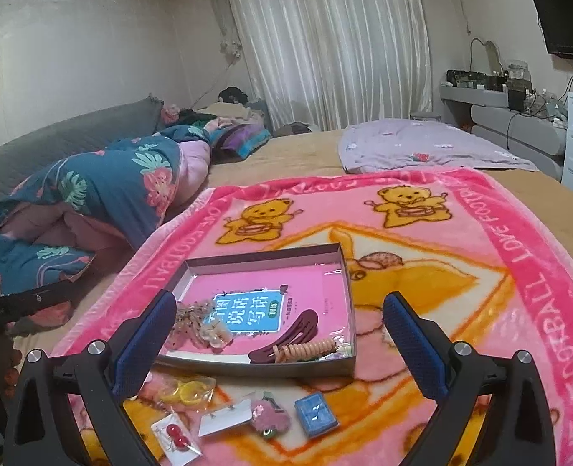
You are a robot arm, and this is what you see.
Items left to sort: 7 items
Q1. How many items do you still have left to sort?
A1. I have 7 items left to sort.

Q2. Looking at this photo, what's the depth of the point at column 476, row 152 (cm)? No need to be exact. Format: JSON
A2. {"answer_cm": 73}

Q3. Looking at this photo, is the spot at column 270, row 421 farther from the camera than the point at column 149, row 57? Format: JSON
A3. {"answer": false}

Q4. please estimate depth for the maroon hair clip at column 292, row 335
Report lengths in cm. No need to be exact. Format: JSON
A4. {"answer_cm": 31}

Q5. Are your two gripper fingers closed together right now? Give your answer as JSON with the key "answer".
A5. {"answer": "no"}

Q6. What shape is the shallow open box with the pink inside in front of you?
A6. The box is rectangular.

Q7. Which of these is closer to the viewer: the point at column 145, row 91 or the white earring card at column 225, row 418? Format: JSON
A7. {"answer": "white earring card at column 225, row 418"}

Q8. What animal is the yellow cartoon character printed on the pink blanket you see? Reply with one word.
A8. Bear

